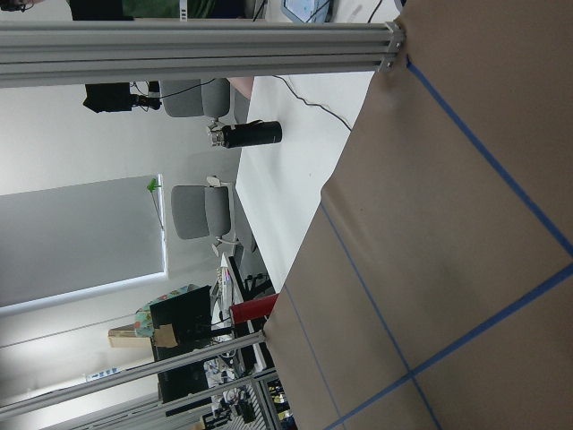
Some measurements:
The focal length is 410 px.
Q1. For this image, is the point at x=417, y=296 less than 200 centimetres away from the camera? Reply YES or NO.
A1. YES

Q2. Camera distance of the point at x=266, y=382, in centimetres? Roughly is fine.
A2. Approximately 205 centimetres

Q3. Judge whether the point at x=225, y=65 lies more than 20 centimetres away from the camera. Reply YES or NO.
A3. YES

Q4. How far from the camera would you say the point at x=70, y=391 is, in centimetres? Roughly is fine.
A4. Approximately 131 centimetres

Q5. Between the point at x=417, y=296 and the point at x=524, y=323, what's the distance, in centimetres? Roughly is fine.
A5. Approximately 19 centimetres

